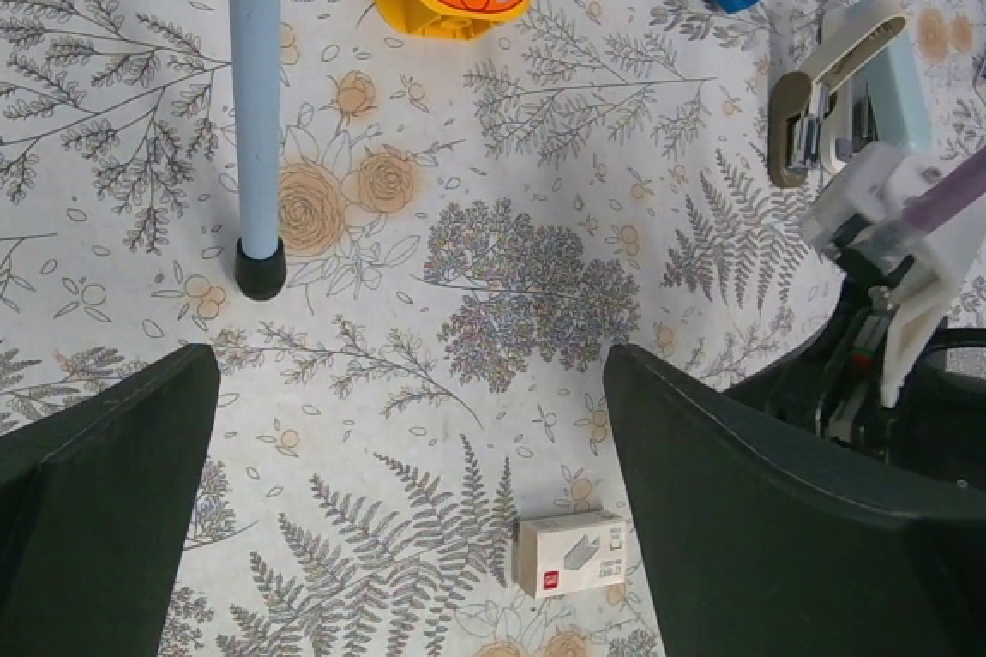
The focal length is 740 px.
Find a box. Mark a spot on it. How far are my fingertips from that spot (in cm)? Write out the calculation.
Where the fingertips would meet: pixel (414, 351), depth ≈ 14.9 cm
Box: pixel (570, 546), depth ≈ 34.6 cm
Ahead = object depth - fingertip depth = 34.6 - 14.9 = 19.7 cm
Right of the fingertips ≈ 7.0 cm
Down from the fingertips ≈ 11.7 cm
Total distance = √(ahead² + right² + down²) = √(19.7² + 7.0² + 11.7²) = 24.0 cm
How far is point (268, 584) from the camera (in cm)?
29.4
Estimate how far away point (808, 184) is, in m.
0.460
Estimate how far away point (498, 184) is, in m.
0.350
